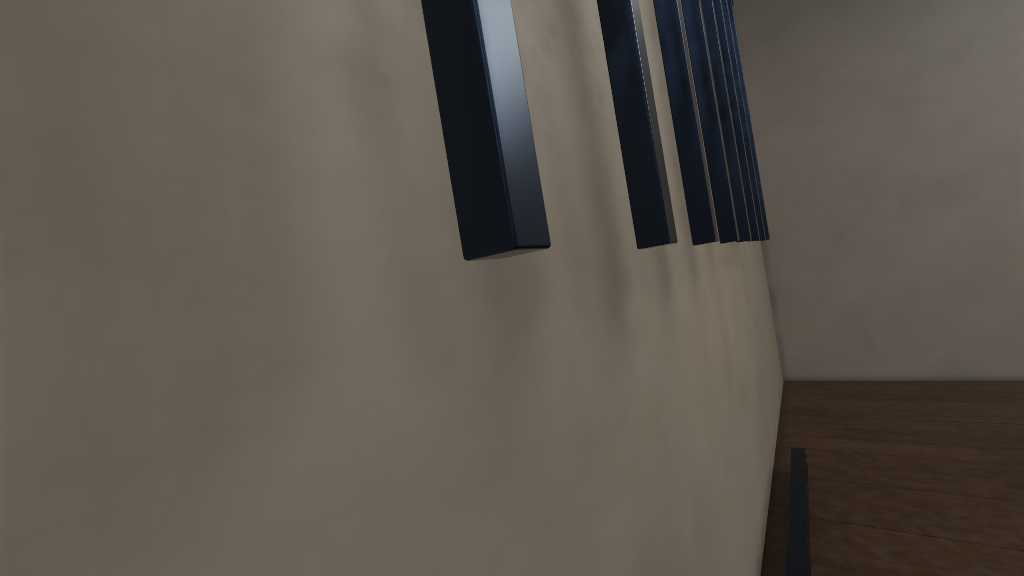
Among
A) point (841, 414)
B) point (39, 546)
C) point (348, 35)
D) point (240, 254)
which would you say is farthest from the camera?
point (841, 414)

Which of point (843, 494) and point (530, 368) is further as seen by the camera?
point (843, 494)

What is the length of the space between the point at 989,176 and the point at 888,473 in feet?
5.910

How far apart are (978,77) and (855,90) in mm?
503

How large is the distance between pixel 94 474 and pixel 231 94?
173 mm

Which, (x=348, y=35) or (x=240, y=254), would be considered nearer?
(x=240, y=254)

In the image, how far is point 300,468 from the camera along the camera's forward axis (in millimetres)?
207

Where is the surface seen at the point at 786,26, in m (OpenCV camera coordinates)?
(1.734, -1.652, 2.602)

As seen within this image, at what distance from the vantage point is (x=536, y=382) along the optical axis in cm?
38.8

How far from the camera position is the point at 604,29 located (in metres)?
0.376

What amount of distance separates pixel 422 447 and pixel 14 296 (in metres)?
0.199

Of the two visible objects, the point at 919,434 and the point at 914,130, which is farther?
the point at 914,130

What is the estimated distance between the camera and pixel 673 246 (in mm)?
868

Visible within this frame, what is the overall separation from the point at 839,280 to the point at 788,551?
2092mm

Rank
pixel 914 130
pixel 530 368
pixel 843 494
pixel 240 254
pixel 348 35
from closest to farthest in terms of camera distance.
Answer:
pixel 240 254 → pixel 348 35 → pixel 530 368 → pixel 843 494 → pixel 914 130

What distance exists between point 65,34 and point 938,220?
131.73 inches

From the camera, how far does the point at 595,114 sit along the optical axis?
602 millimetres

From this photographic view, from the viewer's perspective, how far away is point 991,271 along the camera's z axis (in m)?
2.206

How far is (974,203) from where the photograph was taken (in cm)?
221.7

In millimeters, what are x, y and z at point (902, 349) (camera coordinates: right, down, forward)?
(2313, 364, 2439)

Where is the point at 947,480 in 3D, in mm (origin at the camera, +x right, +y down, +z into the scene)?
(1551, 685, 1466)

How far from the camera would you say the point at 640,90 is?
363 millimetres

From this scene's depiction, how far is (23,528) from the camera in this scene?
135 millimetres
